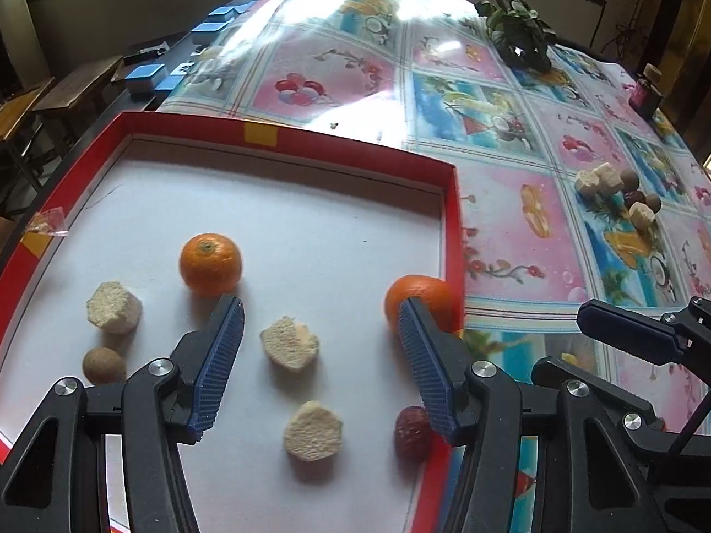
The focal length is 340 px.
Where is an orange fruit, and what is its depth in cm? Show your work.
Position in the image: (209, 264)
Edge pixels: (210, 233), (210, 295)
Apparent span = 295 - 233 = 62 px
Real span ≈ 3.1 cm
Depth = focal length * real span / apparent span = 340 * 3.1 / 62 = 17.0 cm
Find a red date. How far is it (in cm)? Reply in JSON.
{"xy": [411, 425], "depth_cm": 12.6}
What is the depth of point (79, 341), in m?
0.150
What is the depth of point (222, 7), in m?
0.435
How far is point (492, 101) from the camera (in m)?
0.320
